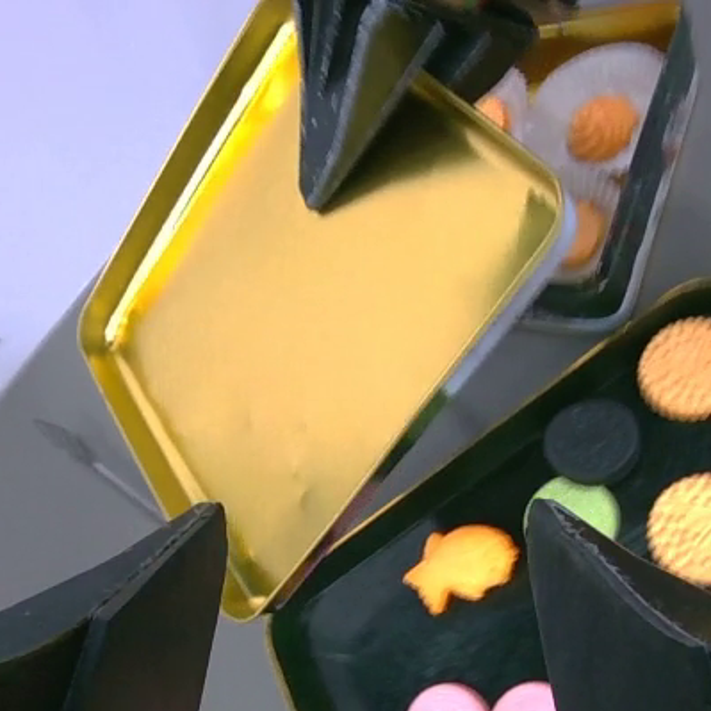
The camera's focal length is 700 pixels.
gripper pushed 20 centimetres where it points... still short of the black tray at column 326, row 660?
1. Yes
2. No

2

Quick one: fingertip distance to the cookies?
1. 10.6 centimetres
2. 88.5 centimetres
3. 43.7 centimetres
4. 21.6 centimetres

4

Side of the black tray with respect to the end effector: left or right?
1. right
2. left

2

